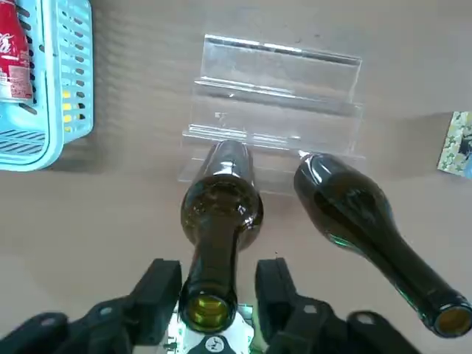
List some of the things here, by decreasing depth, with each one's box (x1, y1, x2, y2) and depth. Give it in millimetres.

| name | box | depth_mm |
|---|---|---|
| clear acrylic rack | [179, 35, 363, 194] | 562 |
| light blue plastic basket | [0, 0, 94, 172] | 543 |
| dark green glass bottle | [294, 154, 472, 338] | 287 |

